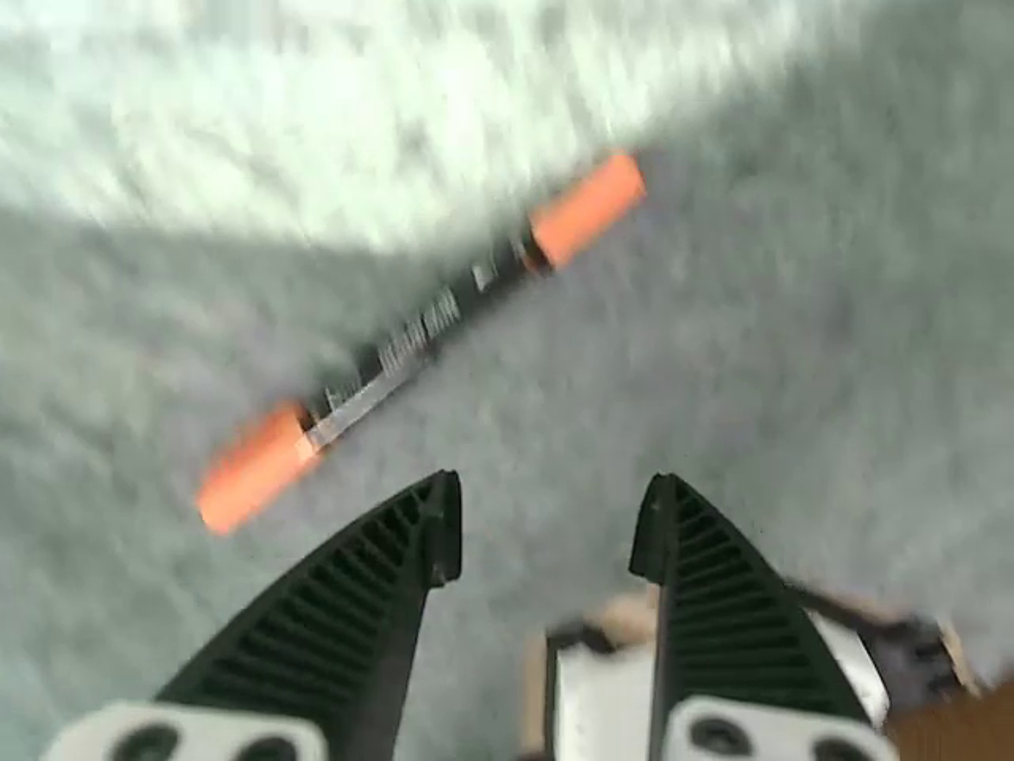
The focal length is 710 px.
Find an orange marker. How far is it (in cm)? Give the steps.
Position in the image: (420, 341)
Edge pixels: (200, 511), (636, 161)
Size in the image = sqrt((636 - 200)**2 + (511 - 161)**2) = 559 px
Actual size ~ 13.9 cm
Distance = focal length * actual size / size in the image = 710 * 13.9 / 559 = 17.7 cm
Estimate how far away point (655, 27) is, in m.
0.149
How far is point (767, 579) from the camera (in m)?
0.101
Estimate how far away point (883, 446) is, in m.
0.199
